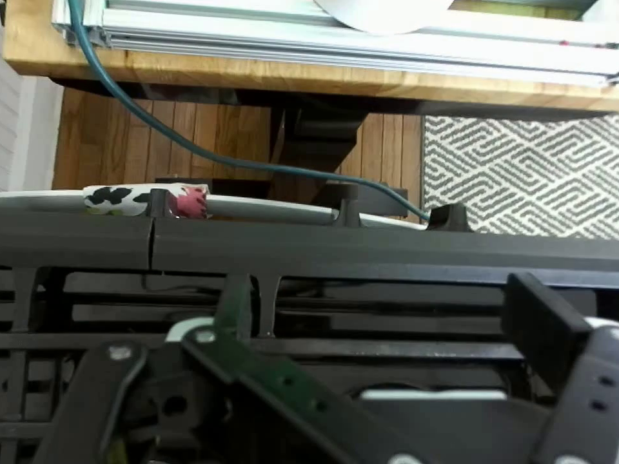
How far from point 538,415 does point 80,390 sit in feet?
0.297

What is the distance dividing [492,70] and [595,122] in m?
1.300

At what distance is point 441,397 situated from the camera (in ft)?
0.322

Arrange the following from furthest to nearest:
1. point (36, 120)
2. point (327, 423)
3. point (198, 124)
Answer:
point (198, 124) → point (36, 120) → point (327, 423)

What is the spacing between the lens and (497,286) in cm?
34.2

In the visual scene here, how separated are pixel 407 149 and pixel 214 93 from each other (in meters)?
1.011

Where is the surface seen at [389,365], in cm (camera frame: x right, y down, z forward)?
(5.8, 9.8, 34.9)

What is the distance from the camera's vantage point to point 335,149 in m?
0.666

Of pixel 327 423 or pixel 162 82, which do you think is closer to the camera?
pixel 327 423

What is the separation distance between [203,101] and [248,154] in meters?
0.829

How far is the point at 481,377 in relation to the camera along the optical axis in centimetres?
36.8

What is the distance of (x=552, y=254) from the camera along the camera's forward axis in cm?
33.2

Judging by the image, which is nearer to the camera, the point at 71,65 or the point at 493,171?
the point at 71,65

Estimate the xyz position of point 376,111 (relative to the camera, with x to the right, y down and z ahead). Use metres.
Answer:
(0.072, -0.132, 0.519)

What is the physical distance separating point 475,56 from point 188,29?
0.246 m

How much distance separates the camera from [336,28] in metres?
0.401

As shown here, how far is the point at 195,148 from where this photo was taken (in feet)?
1.506

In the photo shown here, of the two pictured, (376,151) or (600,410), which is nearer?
(600,410)

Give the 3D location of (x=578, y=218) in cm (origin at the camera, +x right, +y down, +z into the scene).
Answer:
(80.7, -4.1, 145.9)

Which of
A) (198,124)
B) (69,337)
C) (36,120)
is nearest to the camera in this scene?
(69,337)

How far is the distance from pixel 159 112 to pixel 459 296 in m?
1.134

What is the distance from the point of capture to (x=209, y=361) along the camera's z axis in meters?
0.105

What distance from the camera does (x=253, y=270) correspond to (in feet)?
0.980
